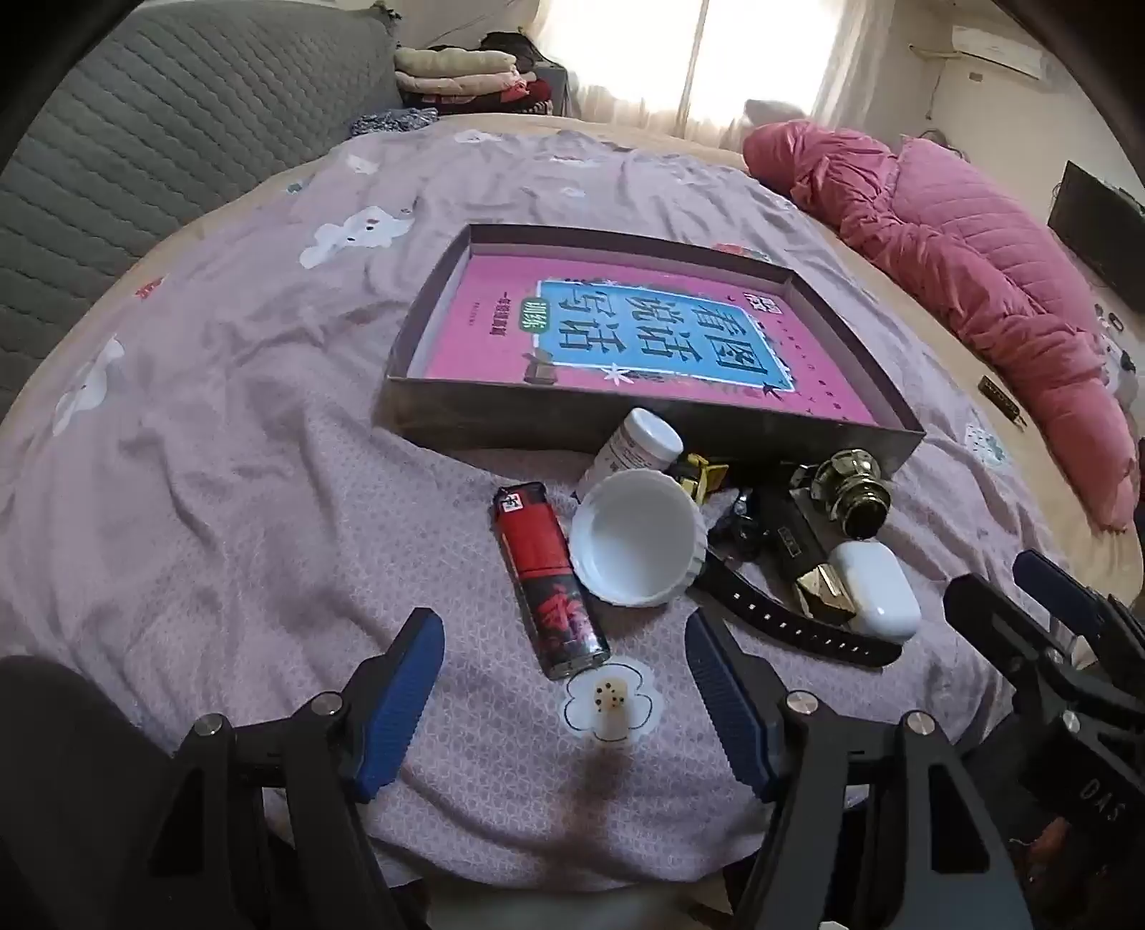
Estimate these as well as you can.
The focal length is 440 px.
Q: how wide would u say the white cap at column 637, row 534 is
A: Just about 5.3 cm.
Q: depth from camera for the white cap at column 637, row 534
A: I'd say 16.7 cm.
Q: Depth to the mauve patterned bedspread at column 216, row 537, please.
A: Approximately 14.8 cm.
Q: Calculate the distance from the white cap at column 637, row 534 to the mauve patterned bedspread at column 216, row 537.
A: I'd say 18.3 cm.
